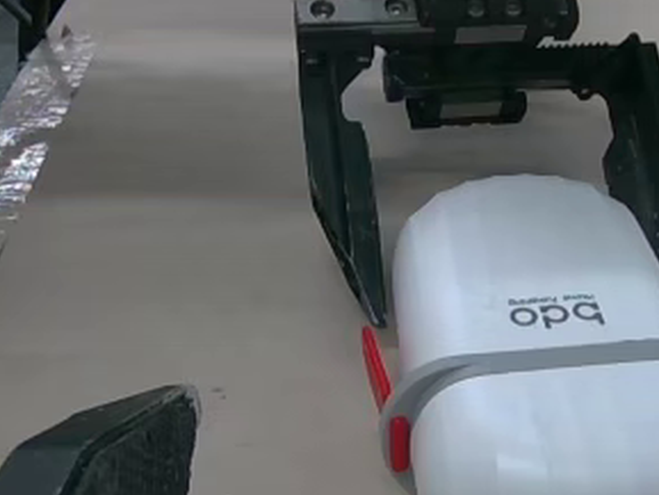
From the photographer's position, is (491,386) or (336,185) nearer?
(491,386)

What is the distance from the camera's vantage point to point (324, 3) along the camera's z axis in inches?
9.31

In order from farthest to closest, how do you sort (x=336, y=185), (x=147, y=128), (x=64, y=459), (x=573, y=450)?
(x=147, y=128) → (x=336, y=185) → (x=573, y=450) → (x=64, y=459)

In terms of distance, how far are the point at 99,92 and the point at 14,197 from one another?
6.5cm

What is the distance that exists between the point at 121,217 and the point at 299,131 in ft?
0.226

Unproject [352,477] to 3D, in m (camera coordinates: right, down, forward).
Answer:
(0.005, 0.052, 0.198)

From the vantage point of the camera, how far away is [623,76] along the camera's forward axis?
242mm

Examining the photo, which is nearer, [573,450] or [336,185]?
[573,450]

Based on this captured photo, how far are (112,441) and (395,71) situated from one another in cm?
18.8

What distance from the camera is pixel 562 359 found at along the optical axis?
16.6 centimetres

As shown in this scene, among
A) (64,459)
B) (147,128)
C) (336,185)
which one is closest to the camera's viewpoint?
(64,459)

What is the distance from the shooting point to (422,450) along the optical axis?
0.165 m

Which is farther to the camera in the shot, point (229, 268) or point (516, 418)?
point (229, 268)

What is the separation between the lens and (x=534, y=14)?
0.227 meters

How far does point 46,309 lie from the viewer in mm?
255

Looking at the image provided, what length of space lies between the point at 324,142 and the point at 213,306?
0.055 metres

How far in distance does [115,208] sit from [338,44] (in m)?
0.096

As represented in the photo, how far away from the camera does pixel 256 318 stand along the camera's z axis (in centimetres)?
24.4

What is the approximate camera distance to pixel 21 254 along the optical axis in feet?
0.903

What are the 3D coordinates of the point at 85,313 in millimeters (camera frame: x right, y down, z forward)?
(-66, 18, 252)

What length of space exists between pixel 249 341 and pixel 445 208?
0.211ft

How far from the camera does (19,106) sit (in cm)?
34.2

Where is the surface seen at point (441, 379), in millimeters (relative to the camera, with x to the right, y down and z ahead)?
(21, 25, 168)
